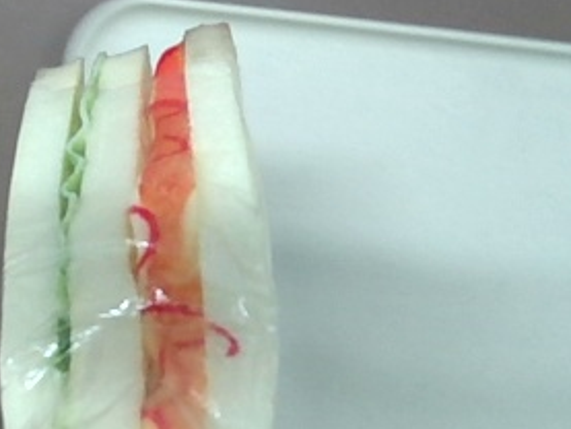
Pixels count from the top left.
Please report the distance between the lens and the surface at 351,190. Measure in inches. 14.8 in
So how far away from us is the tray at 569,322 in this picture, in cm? 39.3 cm
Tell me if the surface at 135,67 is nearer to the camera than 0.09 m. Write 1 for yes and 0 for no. 0
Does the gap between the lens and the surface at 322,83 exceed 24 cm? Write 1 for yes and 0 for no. 1
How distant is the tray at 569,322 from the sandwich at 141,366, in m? 0.306 m
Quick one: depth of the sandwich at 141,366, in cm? 13.2 cm
